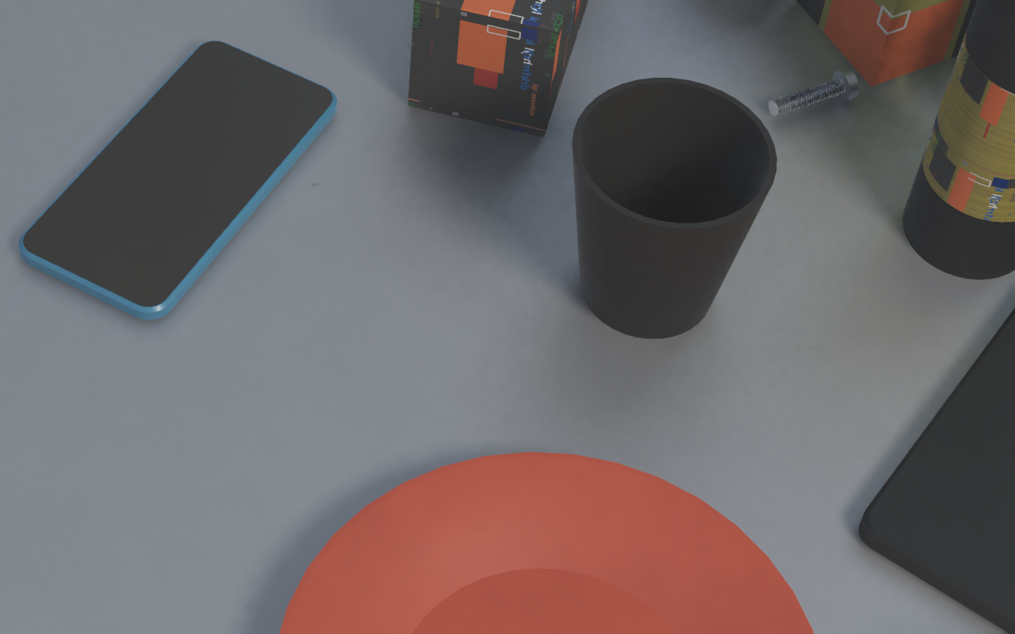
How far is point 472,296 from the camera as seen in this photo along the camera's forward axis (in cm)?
89.8

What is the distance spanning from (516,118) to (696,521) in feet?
0.78

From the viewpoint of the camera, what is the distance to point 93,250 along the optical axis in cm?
88.7

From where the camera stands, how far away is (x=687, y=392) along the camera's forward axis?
2.868 feet

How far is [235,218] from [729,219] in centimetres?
22.6

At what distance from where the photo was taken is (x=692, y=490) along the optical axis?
84.3 centimetres

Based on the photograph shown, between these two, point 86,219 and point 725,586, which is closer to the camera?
point 725,586

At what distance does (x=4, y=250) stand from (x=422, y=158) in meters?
0.19

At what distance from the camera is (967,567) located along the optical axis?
81.6 centimetres

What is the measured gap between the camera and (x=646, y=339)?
0.89 m

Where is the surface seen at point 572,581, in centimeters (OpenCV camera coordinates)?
(2.6, 10.4, 80.6)

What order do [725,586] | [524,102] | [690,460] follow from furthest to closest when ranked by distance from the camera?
1. [524,102]
2. [690,460]
3. [725,586]

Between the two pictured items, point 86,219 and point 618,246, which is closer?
point 618,246

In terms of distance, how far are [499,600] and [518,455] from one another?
6.0 centimetres

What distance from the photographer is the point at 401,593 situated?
31.16 inches

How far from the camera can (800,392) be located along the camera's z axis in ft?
2.88

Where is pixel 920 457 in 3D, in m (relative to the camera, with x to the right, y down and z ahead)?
(0.171, 0.058, 0.848)

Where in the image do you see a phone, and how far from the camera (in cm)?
(178,180), 91.6 cm
